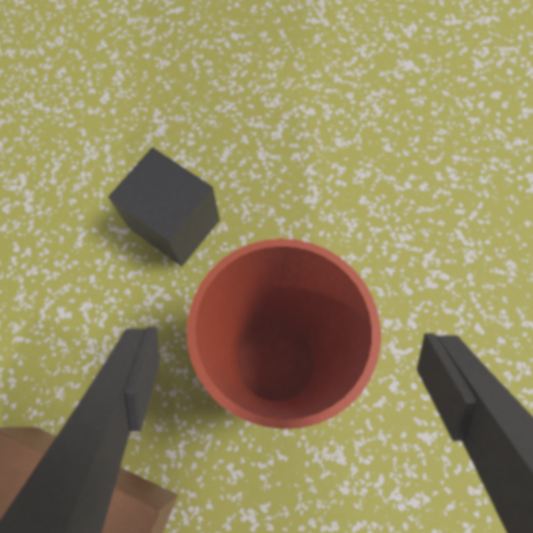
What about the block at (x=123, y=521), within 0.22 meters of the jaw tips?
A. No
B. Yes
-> B. Yes
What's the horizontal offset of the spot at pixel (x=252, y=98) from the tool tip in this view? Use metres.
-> Left by 0.008 meters.
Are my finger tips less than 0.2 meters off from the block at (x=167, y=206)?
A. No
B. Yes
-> B. Yes
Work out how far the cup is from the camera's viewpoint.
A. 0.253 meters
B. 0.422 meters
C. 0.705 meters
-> A. 0.253 meters
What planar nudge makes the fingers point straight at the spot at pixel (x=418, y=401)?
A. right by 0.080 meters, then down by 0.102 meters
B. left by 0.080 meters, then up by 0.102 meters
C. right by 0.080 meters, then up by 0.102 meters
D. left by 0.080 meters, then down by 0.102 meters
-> A. right by 0.080 meters, then down by 0.102 meters
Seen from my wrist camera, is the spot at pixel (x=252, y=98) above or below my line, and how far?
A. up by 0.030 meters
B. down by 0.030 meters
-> A. up by 0.030 meters
